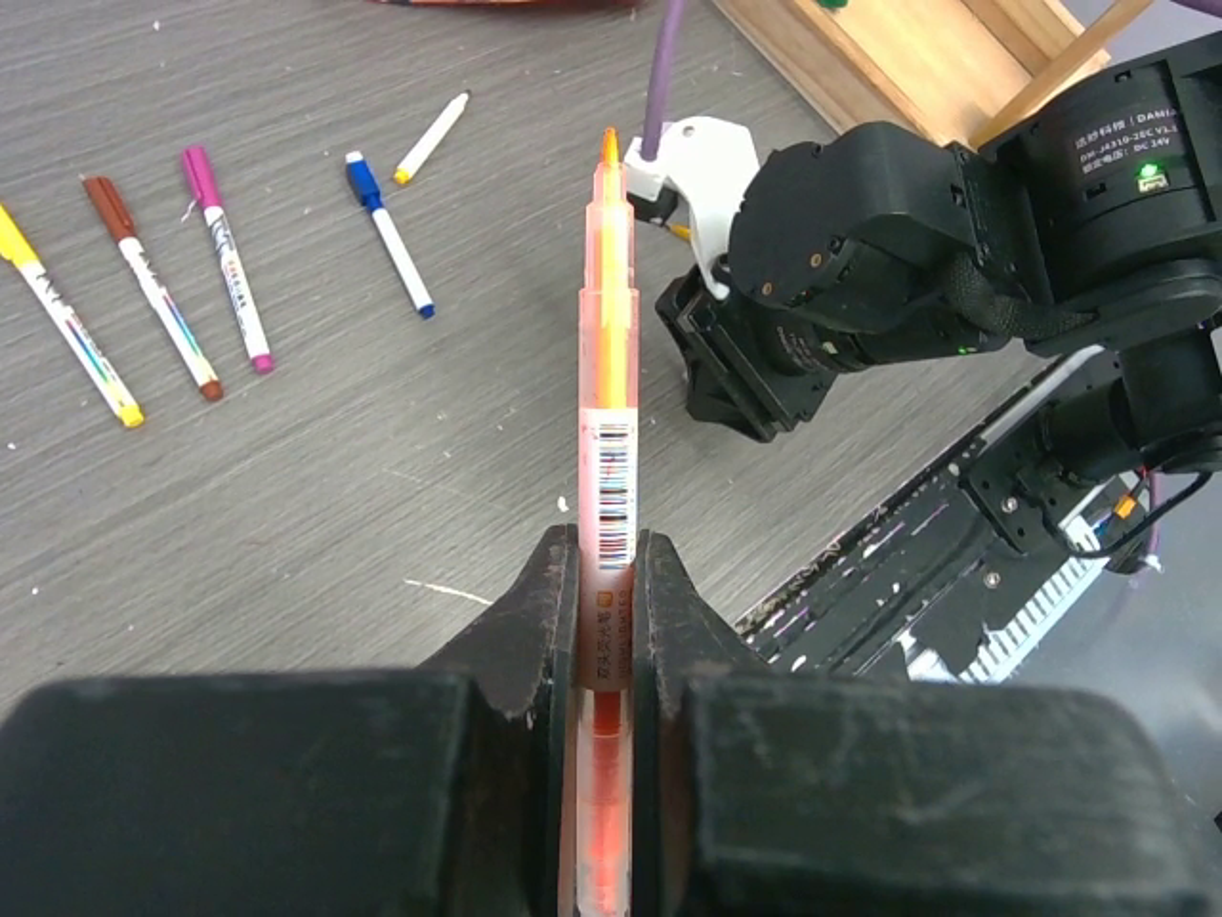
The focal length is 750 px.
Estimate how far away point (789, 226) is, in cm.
25.3
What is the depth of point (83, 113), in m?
0.416
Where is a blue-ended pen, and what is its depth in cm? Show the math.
Position in the image: (363, 180)
Edges: (349, 153), (426, 317)
Size in the image = sqrt((426 - 349)^2 + (317 - 153)^2) = 181 px
Physical size: about 11.1 cm
Distance from the camera = focal length * physical size / size in the image = 750 * 11.1 / 181 = 46.0 cm
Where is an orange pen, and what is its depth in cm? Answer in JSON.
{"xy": [608, 297], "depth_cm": 11.8}
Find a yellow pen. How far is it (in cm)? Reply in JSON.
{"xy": [134, 419], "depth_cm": 37.3}
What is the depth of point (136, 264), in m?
0.393
